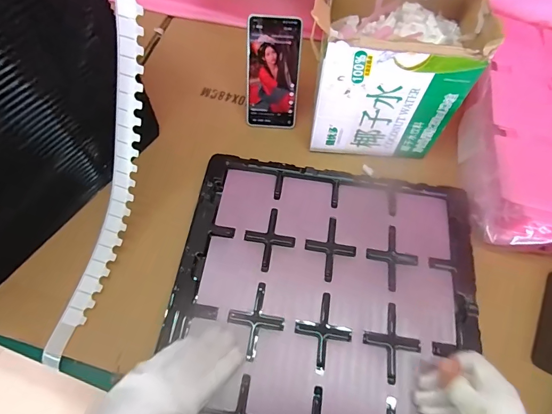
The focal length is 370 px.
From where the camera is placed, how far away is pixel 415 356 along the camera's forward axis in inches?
17.42

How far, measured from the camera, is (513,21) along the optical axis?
516mm

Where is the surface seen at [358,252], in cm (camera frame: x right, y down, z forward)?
(10.9, 5.9, 49.7)

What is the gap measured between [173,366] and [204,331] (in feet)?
0.172

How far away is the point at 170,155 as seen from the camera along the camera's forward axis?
57.9 cm

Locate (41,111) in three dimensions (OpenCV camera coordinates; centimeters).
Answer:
(-26.6, -10.9, 42.4)

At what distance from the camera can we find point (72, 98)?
447mm

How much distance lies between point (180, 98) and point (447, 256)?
1.553ft

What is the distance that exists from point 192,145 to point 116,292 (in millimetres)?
245

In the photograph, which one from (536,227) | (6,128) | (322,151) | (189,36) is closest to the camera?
(6,128)

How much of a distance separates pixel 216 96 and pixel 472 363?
0.516m

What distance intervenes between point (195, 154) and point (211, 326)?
0.870 ft

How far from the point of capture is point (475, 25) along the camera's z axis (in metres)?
0.435

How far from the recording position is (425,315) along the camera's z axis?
1.524 feet

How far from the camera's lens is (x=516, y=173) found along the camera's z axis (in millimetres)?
415

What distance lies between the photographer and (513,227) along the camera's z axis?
470mm

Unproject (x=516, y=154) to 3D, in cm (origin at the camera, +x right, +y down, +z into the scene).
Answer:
(28.0, -6.1, 42.8)

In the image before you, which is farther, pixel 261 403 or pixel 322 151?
pixel 322 151

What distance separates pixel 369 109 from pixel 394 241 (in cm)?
17.9

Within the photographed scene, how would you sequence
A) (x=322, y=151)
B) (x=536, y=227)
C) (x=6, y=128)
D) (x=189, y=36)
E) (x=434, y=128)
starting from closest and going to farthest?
1. (x=6, y=128)
2. (x=536, y=227)
3. (x=434, y=128)
4. (x=322, y=151)
5. (x=189, y=36)

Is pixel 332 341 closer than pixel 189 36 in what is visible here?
Yes

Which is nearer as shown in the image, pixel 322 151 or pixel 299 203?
pixel 299 203

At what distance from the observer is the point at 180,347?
1.407ft
